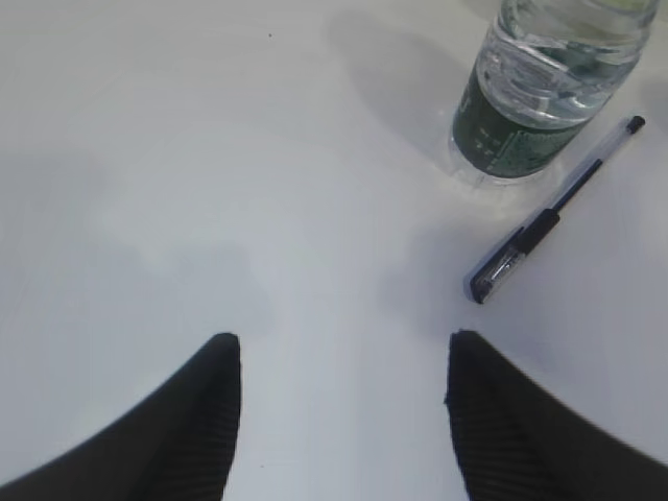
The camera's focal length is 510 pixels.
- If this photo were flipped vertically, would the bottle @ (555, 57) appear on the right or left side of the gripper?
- Right
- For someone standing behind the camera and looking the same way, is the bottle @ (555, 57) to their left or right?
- Right
